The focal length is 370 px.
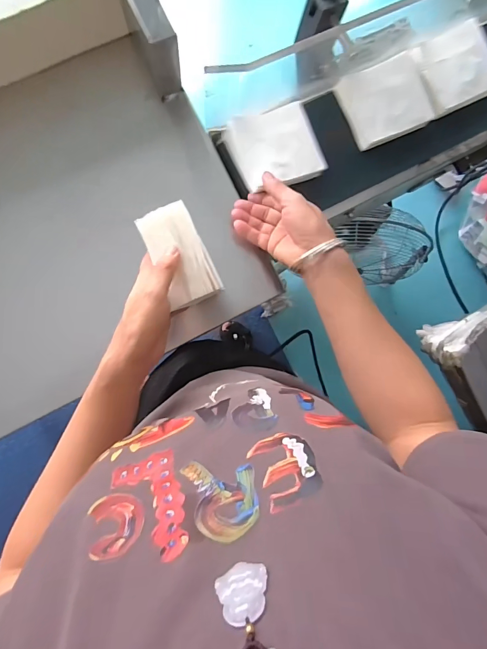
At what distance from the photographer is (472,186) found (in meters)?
1.38

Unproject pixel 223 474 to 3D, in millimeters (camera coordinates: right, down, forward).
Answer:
(-13, 94, 242)

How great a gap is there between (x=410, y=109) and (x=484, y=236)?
1.00 meters

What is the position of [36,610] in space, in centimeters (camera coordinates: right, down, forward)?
(-10.9, 15.0, 20.8)

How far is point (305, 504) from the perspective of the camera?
214mm

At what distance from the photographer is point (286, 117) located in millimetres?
470

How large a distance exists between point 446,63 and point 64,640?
705 millimetres

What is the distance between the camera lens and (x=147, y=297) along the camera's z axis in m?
0.34

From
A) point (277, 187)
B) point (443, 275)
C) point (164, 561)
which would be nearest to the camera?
point (164, 561)

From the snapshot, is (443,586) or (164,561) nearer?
(443,586)

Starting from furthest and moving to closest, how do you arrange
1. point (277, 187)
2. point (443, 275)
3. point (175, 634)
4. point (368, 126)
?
point (443, 275) > point (368, 126) > point (277, 187) > point (175, 634)

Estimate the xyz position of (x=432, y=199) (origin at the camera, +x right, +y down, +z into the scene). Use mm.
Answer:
(708, -473, 1356)

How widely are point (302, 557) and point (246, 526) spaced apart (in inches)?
1.36

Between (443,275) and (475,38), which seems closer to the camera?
(475,38)

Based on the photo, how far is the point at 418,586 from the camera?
185 millimetres

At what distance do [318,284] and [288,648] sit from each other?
0.30 m

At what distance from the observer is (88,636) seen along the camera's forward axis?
0.626 feet

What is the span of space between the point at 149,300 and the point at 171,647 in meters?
0.24

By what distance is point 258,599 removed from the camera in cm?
18.1

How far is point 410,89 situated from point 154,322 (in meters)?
0.47

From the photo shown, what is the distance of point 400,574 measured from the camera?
0.621ft

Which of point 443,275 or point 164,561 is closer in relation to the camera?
point 164,561

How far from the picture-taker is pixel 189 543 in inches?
8.40
